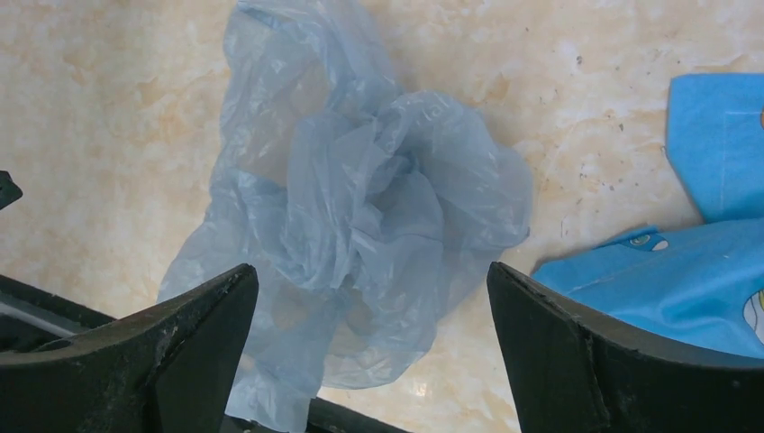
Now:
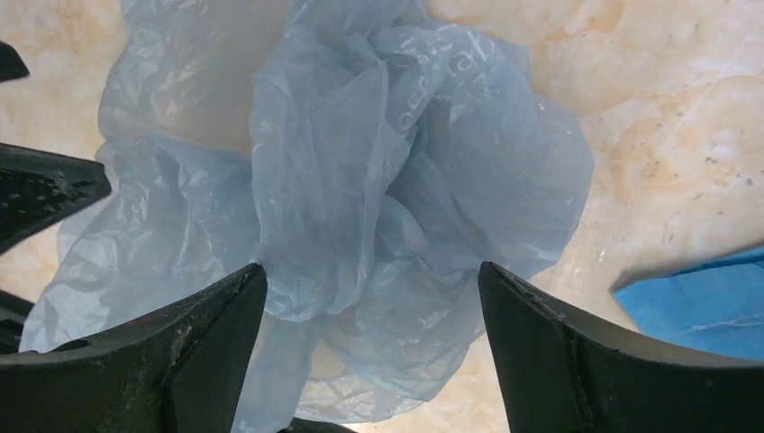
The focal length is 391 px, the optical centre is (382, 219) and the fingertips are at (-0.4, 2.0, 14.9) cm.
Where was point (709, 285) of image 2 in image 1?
[589, 260]
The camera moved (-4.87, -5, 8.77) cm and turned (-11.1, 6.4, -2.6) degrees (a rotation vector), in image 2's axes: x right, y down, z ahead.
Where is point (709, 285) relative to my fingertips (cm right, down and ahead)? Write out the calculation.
In image 1: (589, 260)
Lens distortion: small
Without the rotation = (589, 260) rotated by (11.1, -6.4, 2.6) degrees = (535, 192)
Parallax in x = 535 - 709 = -174 px
Pixels from centre = 535 - 382 = 153 px
Depth = (focal length * move right - pixels from centre * move ahead) / parallax = (391 * (-4.87) - 153 * 8.77) / (-174) = (-1904.17 - 1341.81) / (-174) = -3245.98 / (-174) = 18.7 cm
Right of the camera ~ 15.9 cm
Down from the camera ~ 3.2 cm
Offset = (right, down, depth) - fingertips = (15.9, 3.2, 18.7) - (-0.4, 2.0, 14.9) = (16.3, 1.2, 3.8) cm
Is that point where the fingertips would close? no
